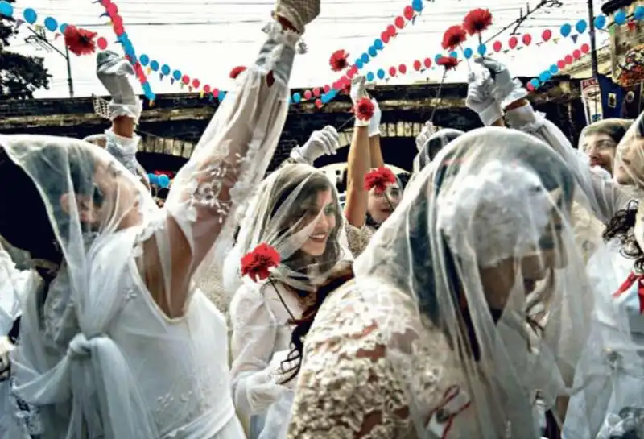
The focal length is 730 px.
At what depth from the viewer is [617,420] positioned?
250 centimetres

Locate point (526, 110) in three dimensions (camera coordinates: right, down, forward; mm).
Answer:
(973, -516, 3467)

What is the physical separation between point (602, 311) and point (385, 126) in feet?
44.9

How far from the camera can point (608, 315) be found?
6.52 feet

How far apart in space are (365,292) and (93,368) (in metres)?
0.81

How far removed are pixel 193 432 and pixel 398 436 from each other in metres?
0.75

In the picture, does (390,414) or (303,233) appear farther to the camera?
(303,233)

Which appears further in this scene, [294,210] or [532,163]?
[294,210]

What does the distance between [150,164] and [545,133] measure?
13498 mm

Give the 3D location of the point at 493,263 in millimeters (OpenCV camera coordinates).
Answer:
(353, 91, 1507)

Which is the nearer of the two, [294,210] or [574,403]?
[574,403]

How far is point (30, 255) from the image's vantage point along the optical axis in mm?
2105

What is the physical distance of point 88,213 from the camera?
2.01m

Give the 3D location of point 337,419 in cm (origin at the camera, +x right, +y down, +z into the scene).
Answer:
(3, 41, 148)

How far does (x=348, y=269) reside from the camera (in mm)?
2240

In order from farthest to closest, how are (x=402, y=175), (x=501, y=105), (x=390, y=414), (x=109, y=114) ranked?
1. (x=402, y=175)
2. (x=109, y=114)
3. (x=501, y=105)
4. (x=390, y=414)

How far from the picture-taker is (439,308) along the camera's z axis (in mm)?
1525

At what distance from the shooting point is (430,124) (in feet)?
17.5

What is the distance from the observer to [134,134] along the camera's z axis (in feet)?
14.6

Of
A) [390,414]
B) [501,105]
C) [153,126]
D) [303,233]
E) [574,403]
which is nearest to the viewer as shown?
[390,414]

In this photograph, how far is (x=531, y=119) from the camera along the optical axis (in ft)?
11.3

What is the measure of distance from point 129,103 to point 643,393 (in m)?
3.09

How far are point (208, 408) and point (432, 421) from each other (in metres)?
0.81
